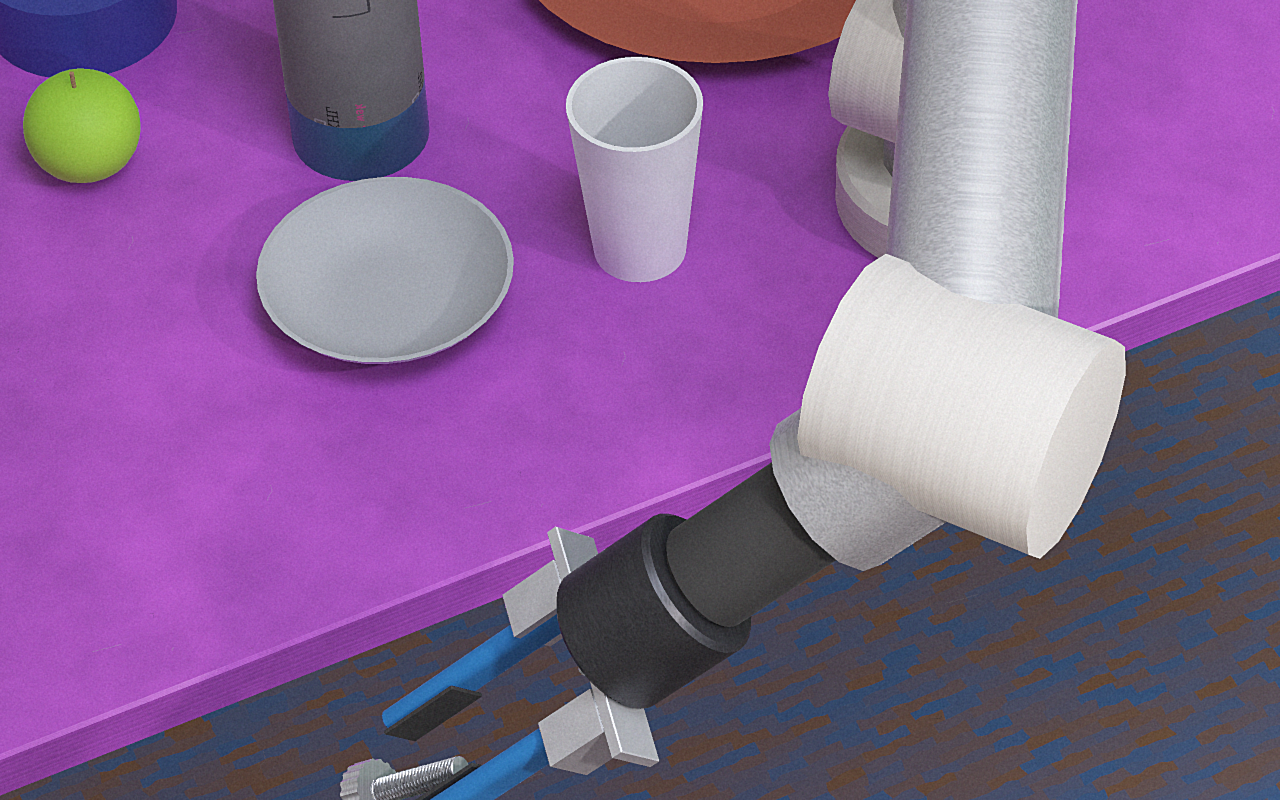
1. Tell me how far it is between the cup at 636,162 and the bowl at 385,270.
approx. 0.17 m
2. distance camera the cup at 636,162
approx. 1.82 m
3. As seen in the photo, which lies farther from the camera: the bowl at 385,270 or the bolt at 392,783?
the bowl
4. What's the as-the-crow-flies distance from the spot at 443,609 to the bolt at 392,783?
approx. 0.25 m
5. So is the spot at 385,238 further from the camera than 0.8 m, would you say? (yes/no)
yes
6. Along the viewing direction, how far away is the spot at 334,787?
approx. 2.71 m
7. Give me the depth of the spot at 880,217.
approx. 1.88 m
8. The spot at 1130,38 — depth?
approx. 2.02 m
